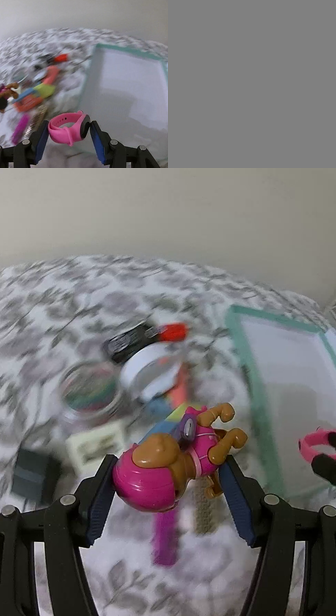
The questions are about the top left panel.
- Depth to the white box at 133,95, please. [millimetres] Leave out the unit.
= 221
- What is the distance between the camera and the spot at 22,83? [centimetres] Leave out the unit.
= 23.7
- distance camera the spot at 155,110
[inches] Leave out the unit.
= 7.6
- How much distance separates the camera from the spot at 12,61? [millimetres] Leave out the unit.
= 355
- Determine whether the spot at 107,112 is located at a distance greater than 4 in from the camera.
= yep
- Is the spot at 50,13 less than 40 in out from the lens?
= yep
